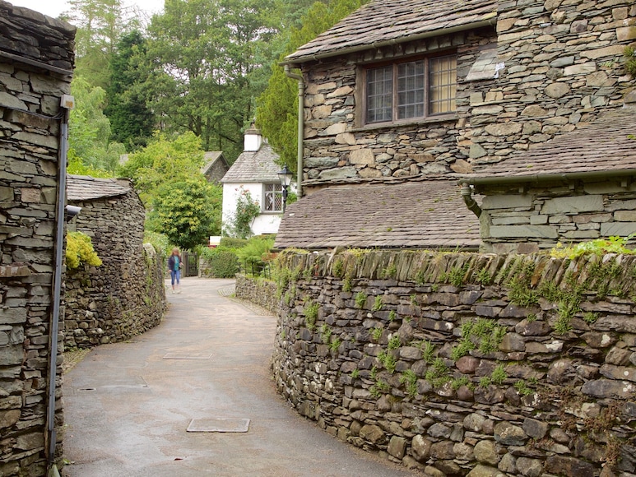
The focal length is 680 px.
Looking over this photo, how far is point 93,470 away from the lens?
25.3 feet

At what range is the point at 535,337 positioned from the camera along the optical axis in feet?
21.3

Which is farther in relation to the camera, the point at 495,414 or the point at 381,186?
the point at 381,186

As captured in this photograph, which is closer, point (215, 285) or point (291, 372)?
point (291, 372)

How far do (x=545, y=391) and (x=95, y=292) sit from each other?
13.5m

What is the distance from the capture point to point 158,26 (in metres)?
56.4

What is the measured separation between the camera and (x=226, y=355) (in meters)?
15.8

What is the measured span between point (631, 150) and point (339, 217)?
5.71 m

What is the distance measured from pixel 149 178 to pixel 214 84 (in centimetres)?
1399

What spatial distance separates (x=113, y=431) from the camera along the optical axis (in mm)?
9352

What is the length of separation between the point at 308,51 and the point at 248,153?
30144 millimetres

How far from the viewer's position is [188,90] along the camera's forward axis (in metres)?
54.4

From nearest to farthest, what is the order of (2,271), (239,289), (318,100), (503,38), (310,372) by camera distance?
(2,271) < (310,372) < (503,38) < (318,100) < (239,289)

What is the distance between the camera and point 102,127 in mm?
44673

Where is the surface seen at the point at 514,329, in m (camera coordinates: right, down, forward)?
(1.93, 0.89, 6.70)

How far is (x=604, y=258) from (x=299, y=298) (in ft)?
17.6

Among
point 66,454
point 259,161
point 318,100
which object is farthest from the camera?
point 259,161

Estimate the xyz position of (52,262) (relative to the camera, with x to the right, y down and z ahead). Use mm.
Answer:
(-2815, 257, 7203)

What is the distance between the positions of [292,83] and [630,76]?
44.3 feet

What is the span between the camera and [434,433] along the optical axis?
7488 mm

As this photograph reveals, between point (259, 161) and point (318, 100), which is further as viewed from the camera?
point (259, 161)

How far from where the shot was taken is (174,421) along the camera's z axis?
999 centimetres

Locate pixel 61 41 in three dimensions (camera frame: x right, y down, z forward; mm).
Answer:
(-2743, -2105, 7266)
